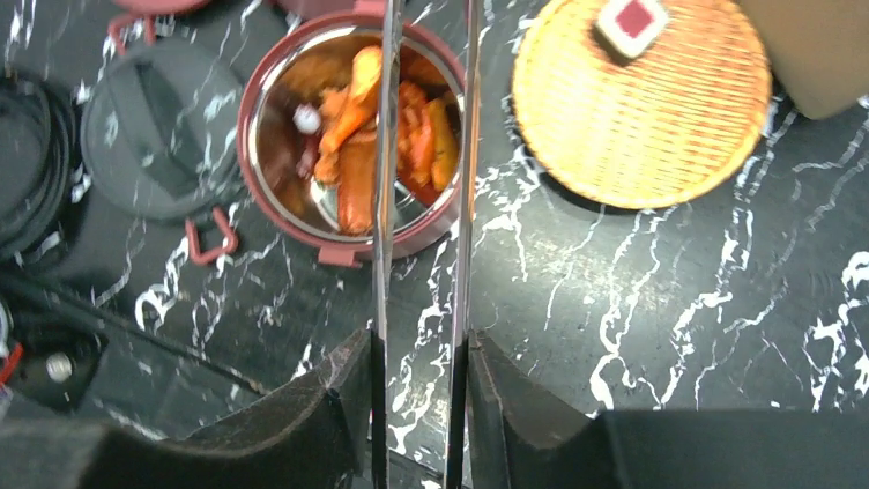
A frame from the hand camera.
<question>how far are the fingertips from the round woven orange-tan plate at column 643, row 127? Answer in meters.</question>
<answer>roughly 0.30 m</answer>
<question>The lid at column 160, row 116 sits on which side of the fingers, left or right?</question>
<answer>left</answer>
